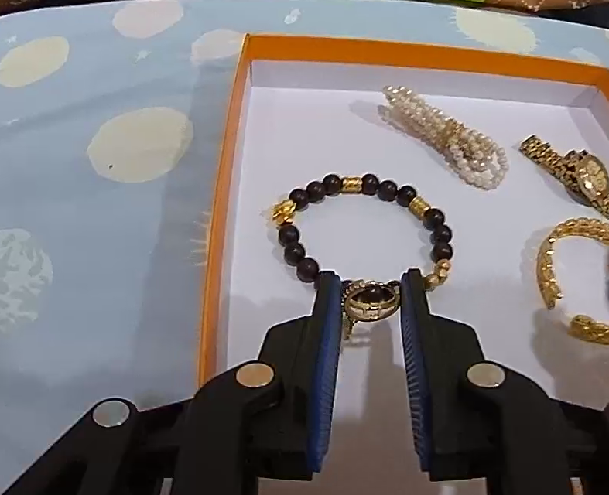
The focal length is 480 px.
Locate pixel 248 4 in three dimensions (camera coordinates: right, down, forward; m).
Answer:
(-0.041, -0.156, 0.282)

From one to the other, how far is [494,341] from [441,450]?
100 mm

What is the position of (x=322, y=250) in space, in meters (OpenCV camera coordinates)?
(0.007, 0.001, 0.177)

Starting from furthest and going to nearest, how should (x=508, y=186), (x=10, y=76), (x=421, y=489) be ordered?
(x=10, y=76) → (x=508, y=186) → (x=421, y=489)

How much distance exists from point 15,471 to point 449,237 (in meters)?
0.179

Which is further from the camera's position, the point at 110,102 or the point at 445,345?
the point at 110,102

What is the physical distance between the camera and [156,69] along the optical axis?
23.7 cm

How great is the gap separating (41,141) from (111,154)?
1.63 inches

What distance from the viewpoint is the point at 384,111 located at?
0.225 meters

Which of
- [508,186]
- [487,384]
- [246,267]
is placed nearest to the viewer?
[487,384]

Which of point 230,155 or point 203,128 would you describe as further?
point 203,128

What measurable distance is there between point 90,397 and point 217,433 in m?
0.093

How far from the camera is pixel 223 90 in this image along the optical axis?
22.9cm

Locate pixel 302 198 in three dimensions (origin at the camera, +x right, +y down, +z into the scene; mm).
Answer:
(-1, -19, 185)

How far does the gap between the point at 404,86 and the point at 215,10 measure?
0.479 ft

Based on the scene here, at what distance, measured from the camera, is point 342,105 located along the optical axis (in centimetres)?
22.6

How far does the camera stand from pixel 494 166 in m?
0.199

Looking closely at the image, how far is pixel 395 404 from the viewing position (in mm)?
145

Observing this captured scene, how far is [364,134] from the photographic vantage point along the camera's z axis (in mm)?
215

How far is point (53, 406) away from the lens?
0.137 meters

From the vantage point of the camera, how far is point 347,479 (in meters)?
0.131

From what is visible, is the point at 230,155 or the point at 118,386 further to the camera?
the point at 230,155

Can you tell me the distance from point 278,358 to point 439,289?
94mm
